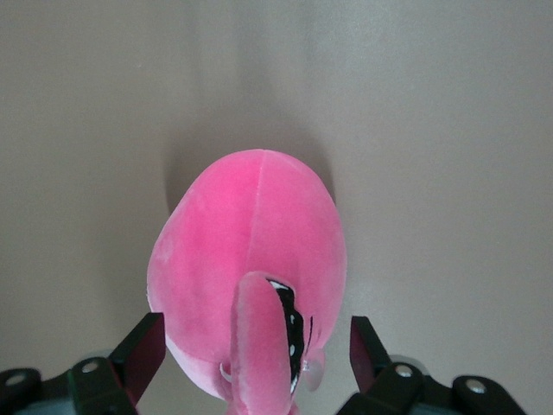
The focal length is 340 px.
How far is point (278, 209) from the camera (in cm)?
20.4
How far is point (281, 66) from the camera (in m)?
0.27
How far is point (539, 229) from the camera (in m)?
0.29
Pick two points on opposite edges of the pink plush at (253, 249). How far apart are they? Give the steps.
Actual size ≈ 16.2 cm
Opposite edges: (215, 395), (279, 152)
Size in the image = √((279 − 215)² + (395 − 152)²) = 251 px
